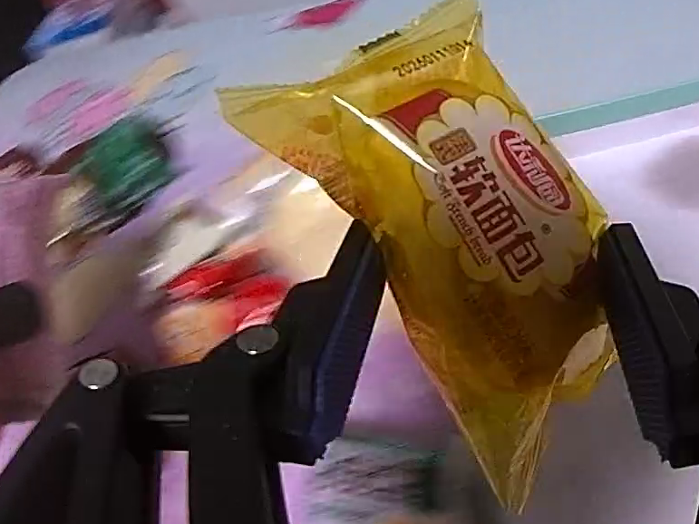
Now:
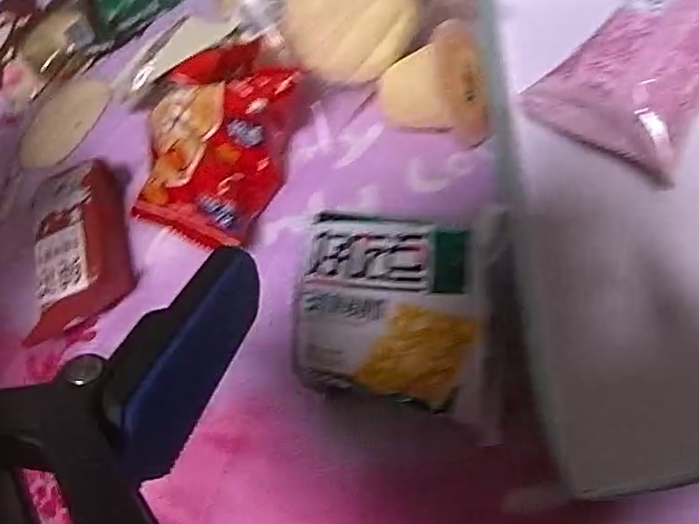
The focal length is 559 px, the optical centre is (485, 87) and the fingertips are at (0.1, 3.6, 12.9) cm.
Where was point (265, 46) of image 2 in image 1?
[261, 256]
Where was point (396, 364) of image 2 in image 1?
out of view
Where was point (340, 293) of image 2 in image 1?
[340, 505]
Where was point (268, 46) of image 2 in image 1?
[265, 254]
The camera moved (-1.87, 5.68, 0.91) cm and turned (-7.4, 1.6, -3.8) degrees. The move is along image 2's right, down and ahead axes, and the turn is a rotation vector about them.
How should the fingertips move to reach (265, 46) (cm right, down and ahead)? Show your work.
Match in image 1: (261, 256)
Lens distortion: too large to triangulate
Depth by eye ≈ 24.3 cm
Right of the camera ≈ -10.1 cm
Down from the camera ≈ -1.9 cm
From the fingertips = (right, down, depth) - fingertips = (-10.1, -1.9, 24.3) - (0.1, 3.6, 12.9) = (-10.2, -5.5, 11.4) cm
Would closing now pinch that exact spot? no
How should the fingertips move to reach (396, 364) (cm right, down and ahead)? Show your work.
Match in image 1: out of view, so can't triangulate
Depth by eye ≈ 13.7 cm
Right of the camera ≈ -2.4 cm
Down from the camera ≈ 7.5 cm
From the fingertips = (right, down, depth) - fingertips = (-2.4, 7.5, 13.7) - (0.1, 3.6, 12.9) = (-2.5, 3.9, 0.8) cm
Would closing now pinch that exact spot? no
